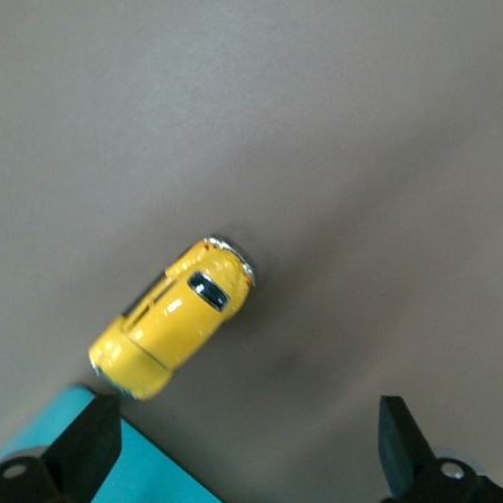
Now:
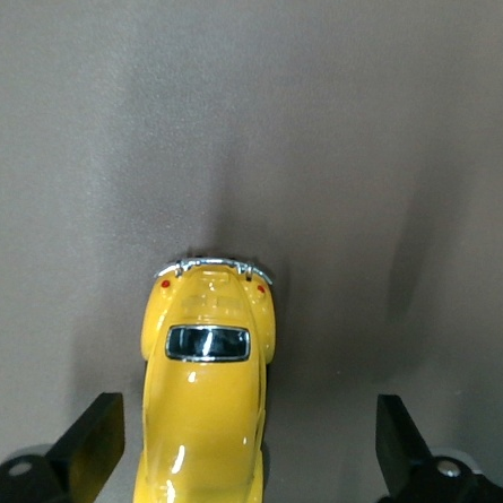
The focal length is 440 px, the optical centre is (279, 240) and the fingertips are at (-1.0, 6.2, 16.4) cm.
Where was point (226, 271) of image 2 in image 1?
[237, 262]
